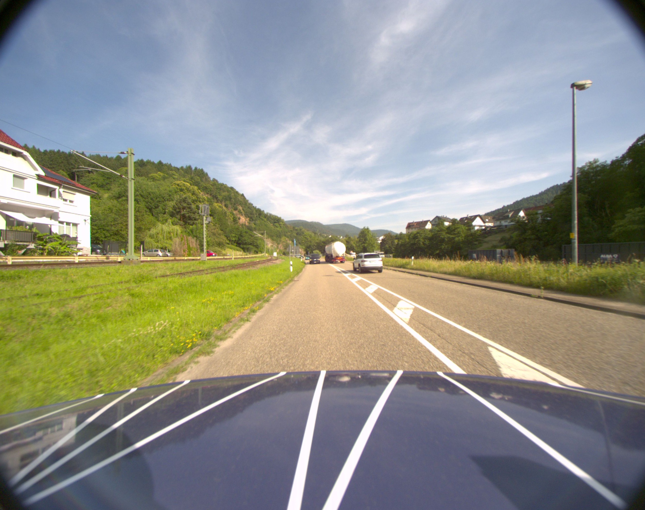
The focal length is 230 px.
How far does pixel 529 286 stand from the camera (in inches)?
339

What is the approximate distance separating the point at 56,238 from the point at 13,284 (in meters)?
19.9

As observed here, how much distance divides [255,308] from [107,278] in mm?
9346

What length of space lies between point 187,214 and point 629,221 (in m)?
115

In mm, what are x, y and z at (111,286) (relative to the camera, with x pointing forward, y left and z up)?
(8517, 7984, -1088)

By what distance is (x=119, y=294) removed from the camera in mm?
7196

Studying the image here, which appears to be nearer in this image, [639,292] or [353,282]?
[639,292]

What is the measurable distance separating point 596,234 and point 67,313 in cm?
9198

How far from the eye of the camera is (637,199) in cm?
5498

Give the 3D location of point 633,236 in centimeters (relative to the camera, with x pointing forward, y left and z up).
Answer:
(5735, -7837, 519)

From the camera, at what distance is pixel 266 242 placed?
2554 inches

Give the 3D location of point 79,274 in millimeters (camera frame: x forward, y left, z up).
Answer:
(10710, 11538, -810)

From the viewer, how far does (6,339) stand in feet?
12.4

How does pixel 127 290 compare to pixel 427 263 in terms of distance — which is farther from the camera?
pixel 427 263

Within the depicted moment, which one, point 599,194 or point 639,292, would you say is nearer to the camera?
point 639,292

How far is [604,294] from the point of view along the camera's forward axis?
249 inches

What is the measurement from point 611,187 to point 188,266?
9829cm

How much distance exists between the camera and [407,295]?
886cm

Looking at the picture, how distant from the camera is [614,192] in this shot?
59.4 m

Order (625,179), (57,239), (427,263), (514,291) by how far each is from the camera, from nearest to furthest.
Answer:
(514,291) → (427,263) → (57,239) → (625,179)

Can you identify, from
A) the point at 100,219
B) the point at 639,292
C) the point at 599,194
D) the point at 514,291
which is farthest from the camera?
the point at 599,194

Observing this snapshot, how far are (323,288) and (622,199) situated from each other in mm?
89239

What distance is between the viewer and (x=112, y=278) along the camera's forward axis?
436 inches
